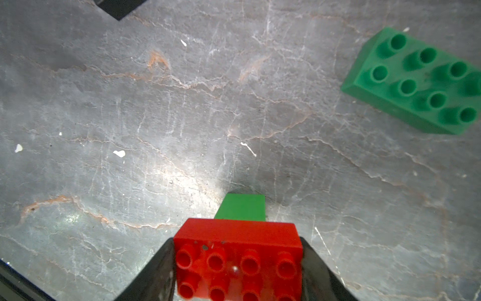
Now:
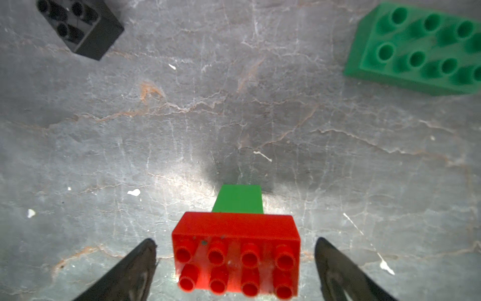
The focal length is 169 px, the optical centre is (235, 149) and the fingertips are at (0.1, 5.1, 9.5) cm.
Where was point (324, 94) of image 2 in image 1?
[319, 104]
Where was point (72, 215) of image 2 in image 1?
[55, 160]
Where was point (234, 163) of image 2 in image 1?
[220, 149]
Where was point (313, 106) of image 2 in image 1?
[306, 113]
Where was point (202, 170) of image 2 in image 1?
[188, 148]
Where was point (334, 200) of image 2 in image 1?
[308, 211]
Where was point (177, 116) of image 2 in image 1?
[177, 90]
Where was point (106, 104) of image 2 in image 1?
[115, 63]
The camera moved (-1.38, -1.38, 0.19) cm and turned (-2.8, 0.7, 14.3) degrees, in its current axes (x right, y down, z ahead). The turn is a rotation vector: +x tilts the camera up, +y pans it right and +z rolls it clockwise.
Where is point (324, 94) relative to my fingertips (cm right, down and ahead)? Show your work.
Same point in image 1: (319, 104)
Lens distortion: small
Corrected for the turn = (319, 104) rotated by (2.8, -0.7, -14.3) degrees = (303, 76)
Disparity in x = 303 - 324 = -21 px
Pixels from centre = 303 - 235 = 68 px
Depth = (focal length * move right - pixels from centre * move ahead) / disparity = (169 * (-1.38) - 68 * 0.19) / (-21) = (-233.22 - 12.92) / (-21) = -246.14 / (-21) = 11.7 cm
Right of the camera ≈ 6.2 cm
Down from the camera ≈ -3.6 cm
From the fingertips = (right, down, depth) - fingertips = (6.2, -3.6, 11.7) - (0.1, 5.1, 9.5) = (6.1, -8.7, 2.2) cm
Is that point where the fingertips would close? no
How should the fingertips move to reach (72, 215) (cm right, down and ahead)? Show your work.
Same point in image 1: (55, 160)
Lens distortion: small, but non-square pixels can throw off triangulation
Estimated depth ≈ 16.1 cm
Right of the camera ≈ -15.7 cm
Down from the camera ≈ 5.9 cm
From the fingertips = (right, down, depth) - fingertips = (-15.7, 5.9, 16.1) - (0.1, 5.1, 9.5) = (-15.8, 0.8, 6.6) cm
Is that point where the fingertips would close? no
